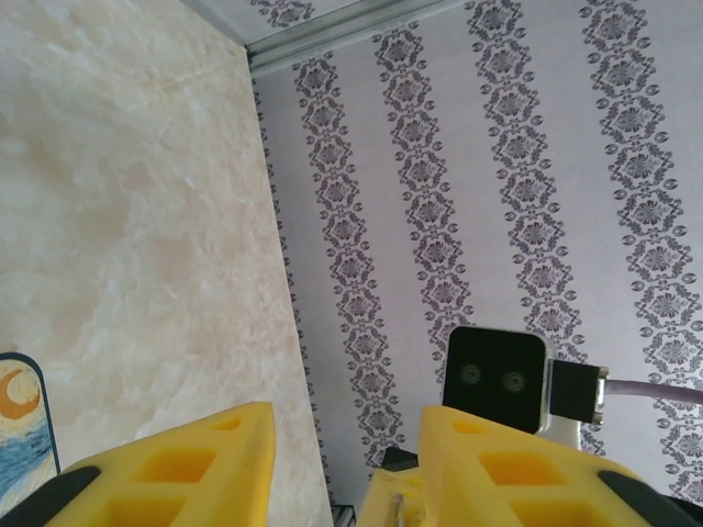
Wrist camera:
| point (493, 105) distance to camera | 0.592 metres |
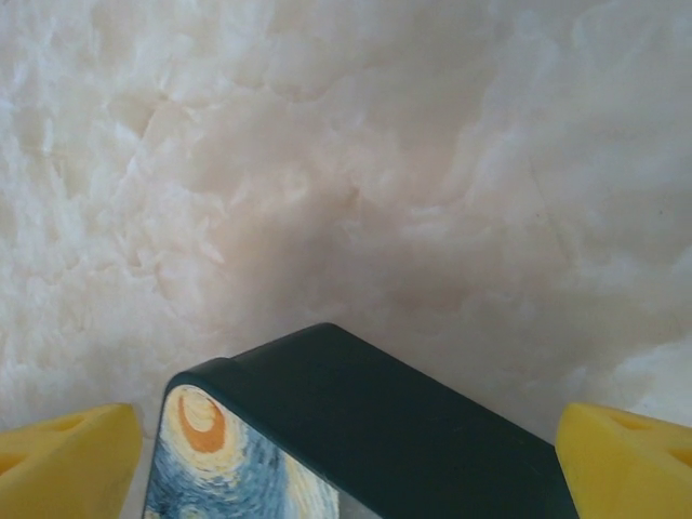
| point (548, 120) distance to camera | 0.137 metres |
